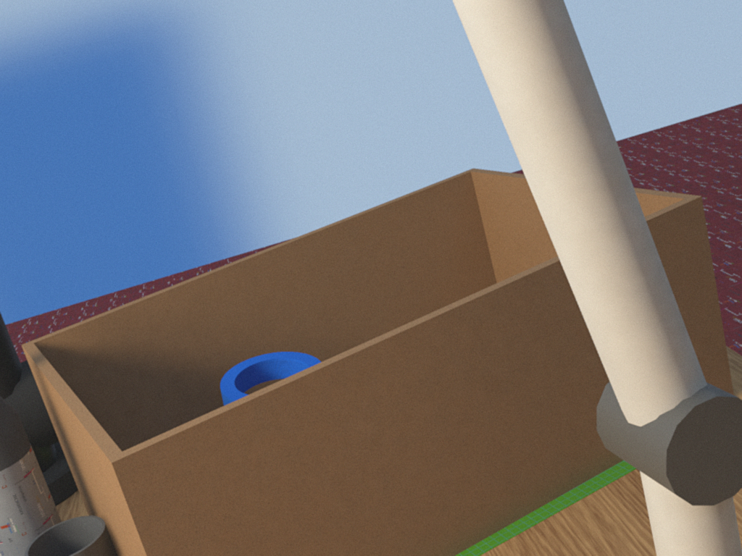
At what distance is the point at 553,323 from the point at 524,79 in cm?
39.3

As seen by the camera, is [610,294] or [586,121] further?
[610,294]

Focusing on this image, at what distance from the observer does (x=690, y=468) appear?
25.52 inches

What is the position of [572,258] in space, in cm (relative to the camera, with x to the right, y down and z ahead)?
(12.2, -1.2, 62.2)

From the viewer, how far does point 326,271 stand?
4.094 ft

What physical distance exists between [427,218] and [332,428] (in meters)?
0.515

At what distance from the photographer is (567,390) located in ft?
3.110

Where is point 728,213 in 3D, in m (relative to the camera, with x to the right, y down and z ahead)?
(1.499, -0.269, 4.294)

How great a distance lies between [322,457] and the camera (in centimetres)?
83.8

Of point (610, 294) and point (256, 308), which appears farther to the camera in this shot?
point (256, 308)

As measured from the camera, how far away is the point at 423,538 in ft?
2.948

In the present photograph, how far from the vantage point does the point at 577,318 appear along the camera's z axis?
939 millimetres

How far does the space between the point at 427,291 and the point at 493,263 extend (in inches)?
4.10

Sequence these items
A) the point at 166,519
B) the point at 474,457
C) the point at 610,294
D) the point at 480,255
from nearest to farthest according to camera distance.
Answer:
the point at 610,294 < the point at 166,519 < the point at 474,457 < the point at 480,255

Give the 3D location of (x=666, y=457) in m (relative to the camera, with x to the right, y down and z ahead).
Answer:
(0.184, 0.112, 0.640)

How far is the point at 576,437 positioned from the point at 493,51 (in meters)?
0.494

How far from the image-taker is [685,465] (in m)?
0.646

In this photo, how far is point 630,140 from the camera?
5.875m

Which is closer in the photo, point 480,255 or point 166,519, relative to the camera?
point 166,519

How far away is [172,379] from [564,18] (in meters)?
0.741

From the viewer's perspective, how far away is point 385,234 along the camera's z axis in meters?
1.277

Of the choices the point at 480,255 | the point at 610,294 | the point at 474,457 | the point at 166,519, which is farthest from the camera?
the point at 480,255

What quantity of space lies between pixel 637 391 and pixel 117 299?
5.079 metres
